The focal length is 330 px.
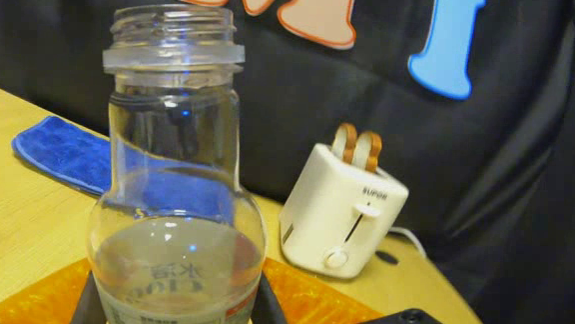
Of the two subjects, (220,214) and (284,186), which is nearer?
(220,214)

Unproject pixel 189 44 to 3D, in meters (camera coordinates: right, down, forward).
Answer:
(-0.024, -0.035, 0.074)

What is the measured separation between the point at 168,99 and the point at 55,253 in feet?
0.860

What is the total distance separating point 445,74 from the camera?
0.554 m

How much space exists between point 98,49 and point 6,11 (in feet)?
0.953

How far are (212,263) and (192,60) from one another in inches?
2.63

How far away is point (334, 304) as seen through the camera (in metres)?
0.111

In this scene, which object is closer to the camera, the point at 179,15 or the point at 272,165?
the point at 179,15

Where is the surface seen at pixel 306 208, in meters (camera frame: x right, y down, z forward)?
(0.027, 0.066, 0.399)

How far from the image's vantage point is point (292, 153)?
587 mm

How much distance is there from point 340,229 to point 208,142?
1.062 feet

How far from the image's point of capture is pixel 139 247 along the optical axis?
8.3cm

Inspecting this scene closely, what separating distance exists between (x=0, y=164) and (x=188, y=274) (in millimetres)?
408

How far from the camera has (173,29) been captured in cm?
7.2

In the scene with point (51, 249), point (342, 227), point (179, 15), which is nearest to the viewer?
point (179, 15)

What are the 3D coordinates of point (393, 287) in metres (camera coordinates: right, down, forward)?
(0.181, 0.220, 0.445)

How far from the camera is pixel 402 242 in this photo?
2.204 feet

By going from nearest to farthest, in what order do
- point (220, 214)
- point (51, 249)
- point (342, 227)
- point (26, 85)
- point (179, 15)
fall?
point (179, 15) → point (220, 214) → point (51, 249) → point (342, 227) → point (26, 85)

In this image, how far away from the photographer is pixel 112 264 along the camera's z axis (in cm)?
8.4

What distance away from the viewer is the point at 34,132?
14.57 inches

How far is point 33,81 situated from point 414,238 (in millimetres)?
932

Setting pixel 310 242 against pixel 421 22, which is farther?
pixel 421 22

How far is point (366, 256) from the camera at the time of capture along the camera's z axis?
39.3 cm
